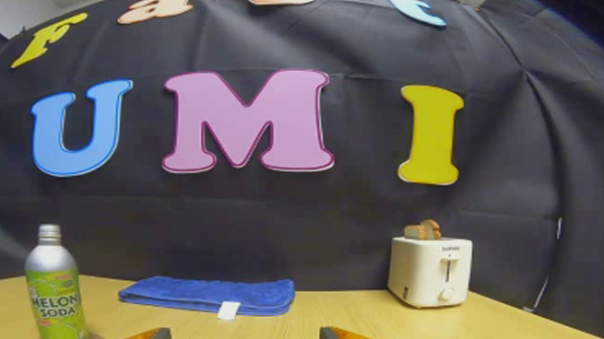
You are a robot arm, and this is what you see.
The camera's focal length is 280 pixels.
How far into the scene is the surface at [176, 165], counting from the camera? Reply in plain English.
Maybe 58.0 cm.
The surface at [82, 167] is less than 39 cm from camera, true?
no
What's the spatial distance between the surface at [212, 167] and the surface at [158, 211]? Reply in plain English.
Roughly 17.3 cm.
